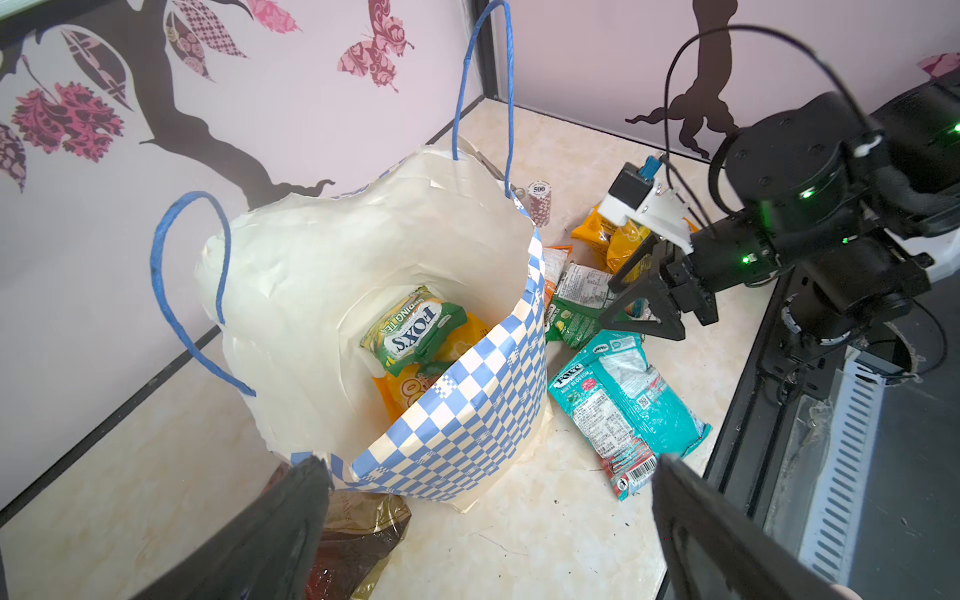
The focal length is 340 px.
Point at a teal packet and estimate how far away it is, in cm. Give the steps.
Location: (628, 411)
Endpoints: (587, 437), (662, 378)
Size in the image = sqrt((662 - 587)^2 + (437 - 378)^2) = 95 px
Real size: about 11.5 cm
Depth = focal length * real size / size in the image = 340 * 11.5 / 95 = 41.2 cm
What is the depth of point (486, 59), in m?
0.862
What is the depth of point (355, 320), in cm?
46.9
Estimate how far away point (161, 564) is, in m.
0.409
